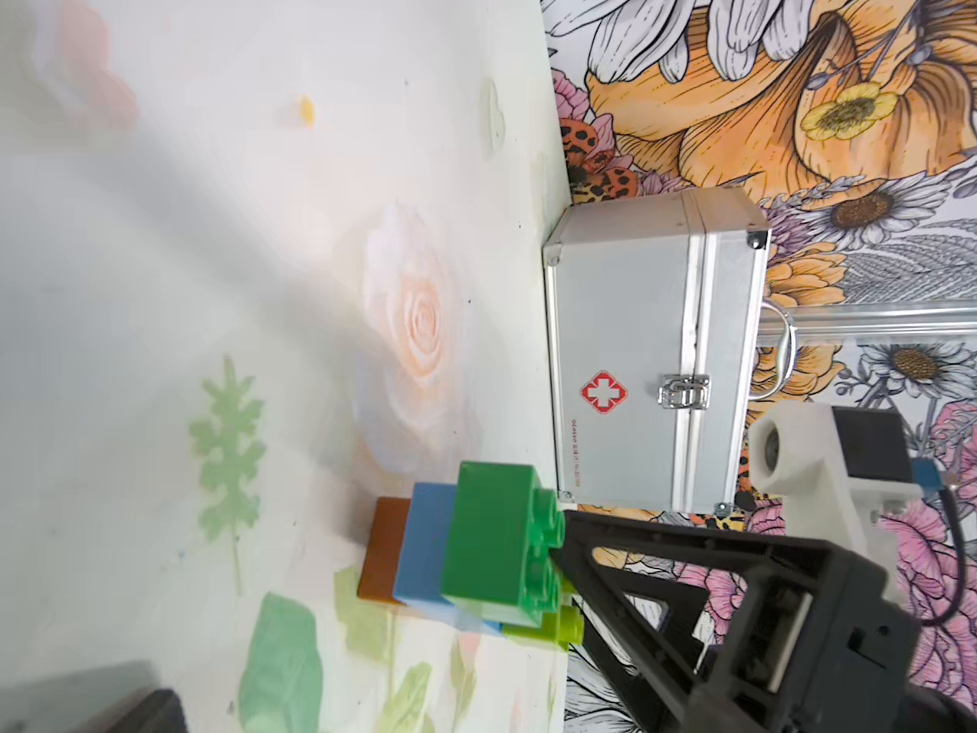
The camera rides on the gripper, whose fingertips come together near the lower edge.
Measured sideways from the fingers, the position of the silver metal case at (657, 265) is 169 mm to the right.
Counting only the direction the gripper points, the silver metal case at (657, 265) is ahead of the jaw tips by 348 mm.
